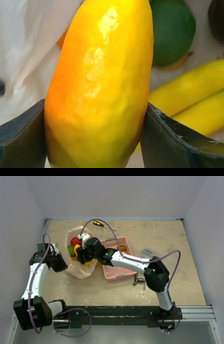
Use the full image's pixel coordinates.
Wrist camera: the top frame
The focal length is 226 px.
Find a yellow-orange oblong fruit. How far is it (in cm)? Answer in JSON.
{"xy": [100, 69], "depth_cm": 10.0}
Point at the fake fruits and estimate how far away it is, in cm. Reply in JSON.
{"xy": [172, 30], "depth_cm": 24.0}
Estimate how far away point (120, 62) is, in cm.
10.1
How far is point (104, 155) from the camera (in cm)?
10.5
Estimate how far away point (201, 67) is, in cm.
24.5
